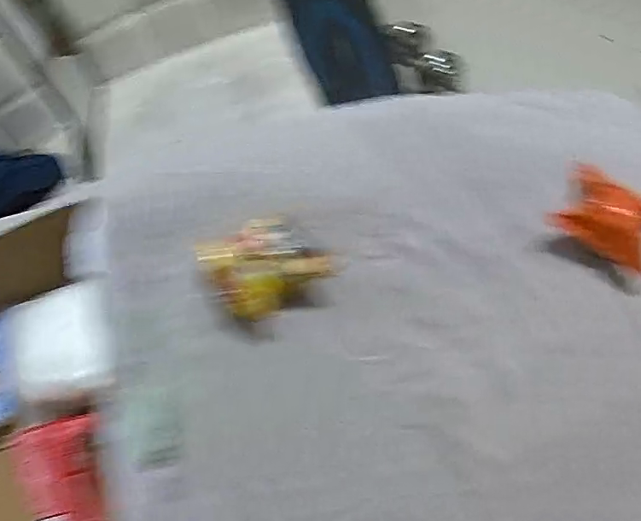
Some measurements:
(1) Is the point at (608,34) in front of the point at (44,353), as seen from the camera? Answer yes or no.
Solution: No
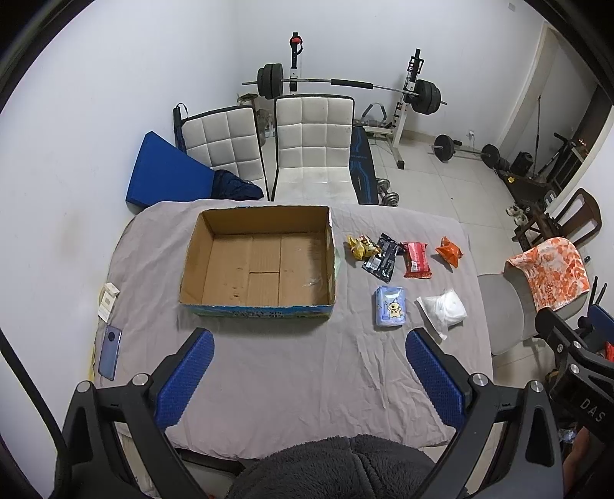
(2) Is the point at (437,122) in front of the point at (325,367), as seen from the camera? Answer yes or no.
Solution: No
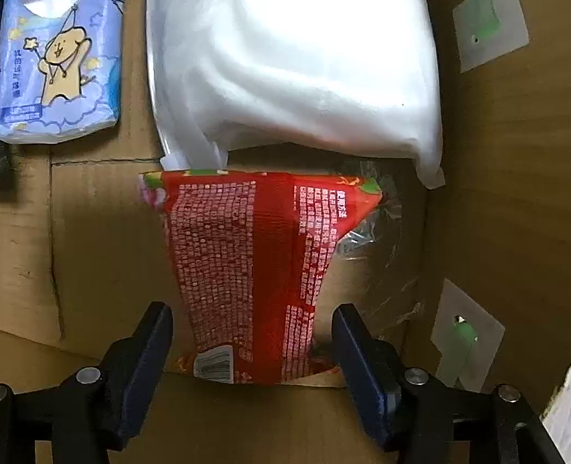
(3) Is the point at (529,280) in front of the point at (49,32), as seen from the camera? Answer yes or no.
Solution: Yes
